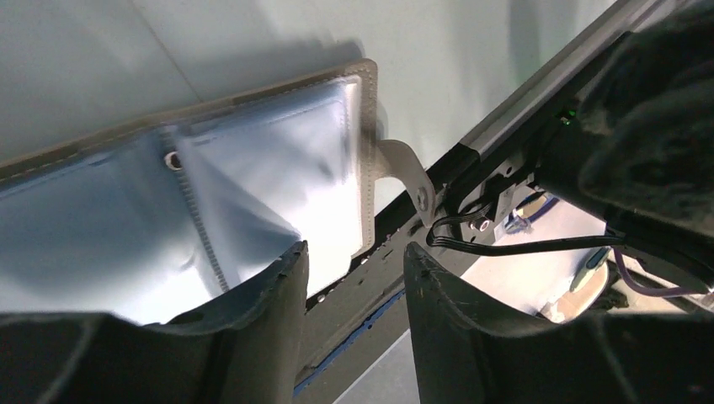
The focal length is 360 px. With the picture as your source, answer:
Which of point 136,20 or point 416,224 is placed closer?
point 136,20

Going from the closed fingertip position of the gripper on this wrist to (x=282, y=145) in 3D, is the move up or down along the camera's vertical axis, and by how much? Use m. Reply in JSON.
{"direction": "up", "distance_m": 0.039}

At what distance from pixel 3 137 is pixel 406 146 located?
0.133 metres

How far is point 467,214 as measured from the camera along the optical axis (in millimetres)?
244

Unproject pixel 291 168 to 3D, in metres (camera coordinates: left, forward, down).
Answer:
(0.025, 0.132, -0.012)

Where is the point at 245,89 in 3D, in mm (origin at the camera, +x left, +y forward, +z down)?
(38, 119, -37)

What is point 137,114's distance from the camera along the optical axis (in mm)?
103

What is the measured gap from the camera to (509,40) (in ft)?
0.626

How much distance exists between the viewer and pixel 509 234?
33.7 centimetres

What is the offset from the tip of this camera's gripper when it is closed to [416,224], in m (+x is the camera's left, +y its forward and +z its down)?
(-0.037, 0.077, -0.005)

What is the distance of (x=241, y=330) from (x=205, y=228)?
72 millimetres

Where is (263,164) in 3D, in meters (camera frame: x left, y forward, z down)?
(0.033, 0.123, -0.013)

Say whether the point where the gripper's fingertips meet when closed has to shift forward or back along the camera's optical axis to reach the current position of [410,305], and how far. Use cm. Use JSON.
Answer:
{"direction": "back", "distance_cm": 1.9}

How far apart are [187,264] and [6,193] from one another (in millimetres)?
56

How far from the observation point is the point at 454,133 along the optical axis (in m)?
0.204

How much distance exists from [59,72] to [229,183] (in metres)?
0.051

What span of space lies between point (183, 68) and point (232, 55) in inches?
0.59

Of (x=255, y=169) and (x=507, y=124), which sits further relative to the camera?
(x=507, y=124)

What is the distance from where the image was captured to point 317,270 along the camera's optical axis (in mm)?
173

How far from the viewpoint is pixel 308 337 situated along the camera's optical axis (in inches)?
8.59

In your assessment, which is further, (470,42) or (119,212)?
(470,42)

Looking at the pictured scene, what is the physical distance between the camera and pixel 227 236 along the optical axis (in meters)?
0.132

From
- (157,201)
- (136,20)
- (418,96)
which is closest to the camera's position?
(136,20)

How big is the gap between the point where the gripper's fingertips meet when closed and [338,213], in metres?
0.019

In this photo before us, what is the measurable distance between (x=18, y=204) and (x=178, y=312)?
6.7 cm

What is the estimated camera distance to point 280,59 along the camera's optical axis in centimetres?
12.1

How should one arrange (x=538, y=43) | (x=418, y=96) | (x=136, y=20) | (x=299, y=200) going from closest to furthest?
(x=136, y=20), (x=299, y=200), (x=418, y=96), (x=538, y=43)
